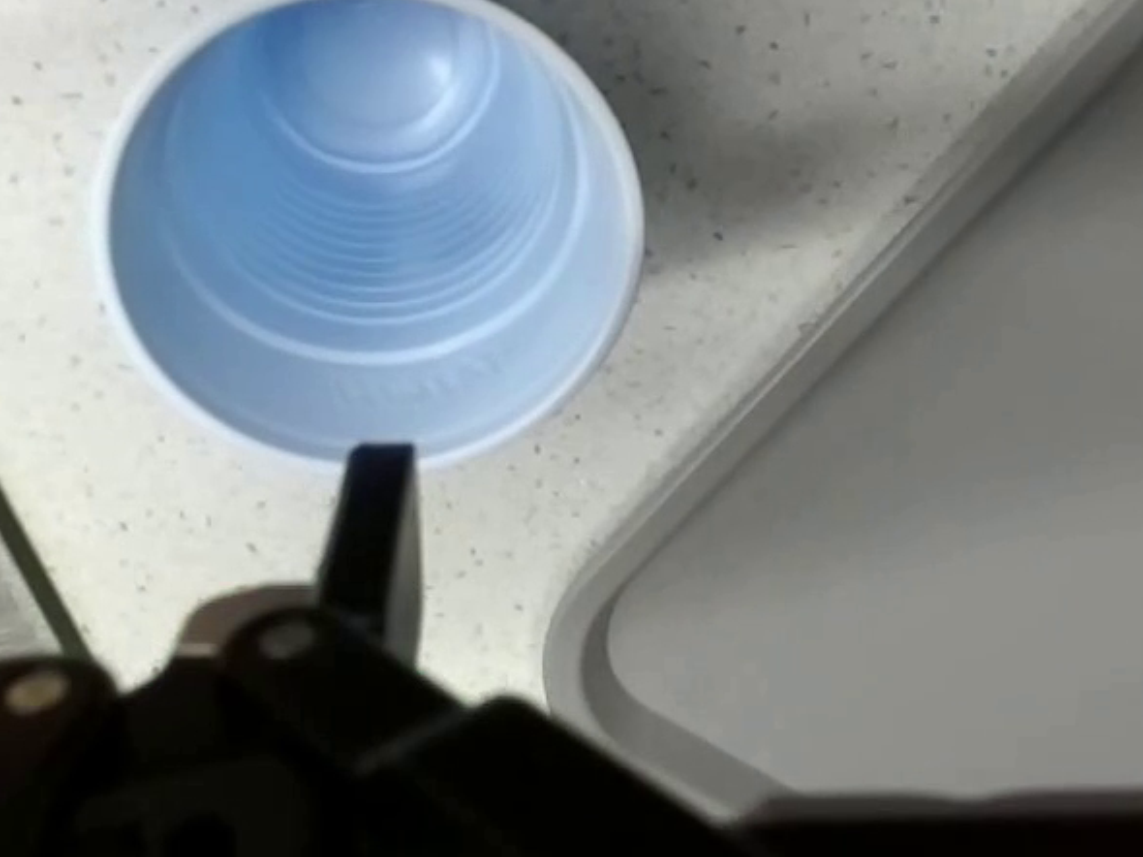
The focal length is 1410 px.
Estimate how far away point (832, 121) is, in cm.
36.0
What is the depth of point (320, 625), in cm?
11.4
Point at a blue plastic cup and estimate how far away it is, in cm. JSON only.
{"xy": [374, 229], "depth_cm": 32.7}
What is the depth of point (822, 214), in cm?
37.2
